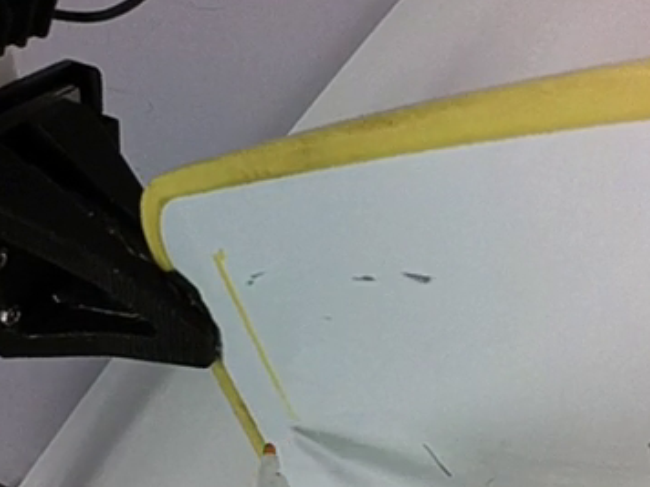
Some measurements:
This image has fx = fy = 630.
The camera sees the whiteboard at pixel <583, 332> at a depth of 7.6 centimeters.
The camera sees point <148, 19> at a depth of 52.8 centimeters.
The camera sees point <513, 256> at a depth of 7.8 centimeters.
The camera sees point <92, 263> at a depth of 14.2 centimeters.
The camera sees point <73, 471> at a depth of 48.6 centimeters.
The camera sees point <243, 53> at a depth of 58.0 centimeters.
